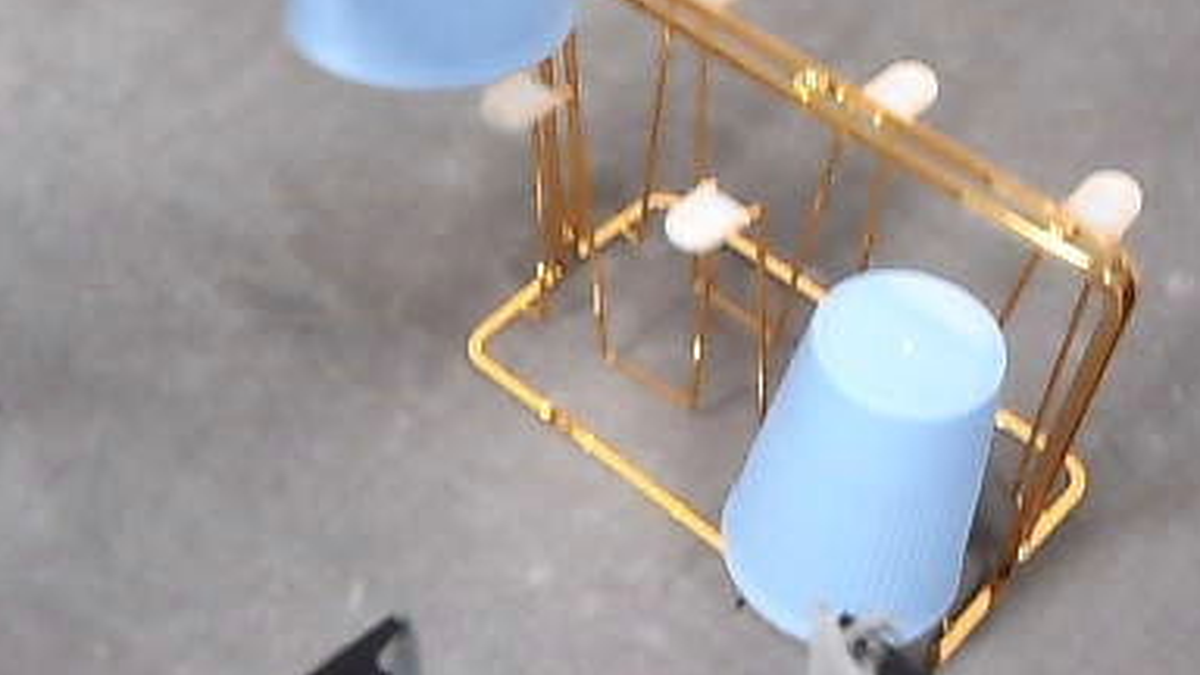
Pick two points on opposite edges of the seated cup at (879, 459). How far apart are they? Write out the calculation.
Actual size ≈ 6.8 cm
Endpoints: (762, 430), (983, 486)
Apparent size = √((983 − 762)² + (486 − 430)²) = 228 px
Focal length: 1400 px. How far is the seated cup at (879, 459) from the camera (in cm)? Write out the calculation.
Distance = focal length × actual size ÷ apparent size = 1400 × 6.8 ÷ 228 = 41.8 cm
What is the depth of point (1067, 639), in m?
0.51
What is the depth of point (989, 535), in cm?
53.3
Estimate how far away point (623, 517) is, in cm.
53.4
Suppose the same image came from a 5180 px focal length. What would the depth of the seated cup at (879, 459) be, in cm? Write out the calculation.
Distance = focal length × actual size ÷ apparent size = 5180 × 6.8 ÷ 228 = 154.5 cm
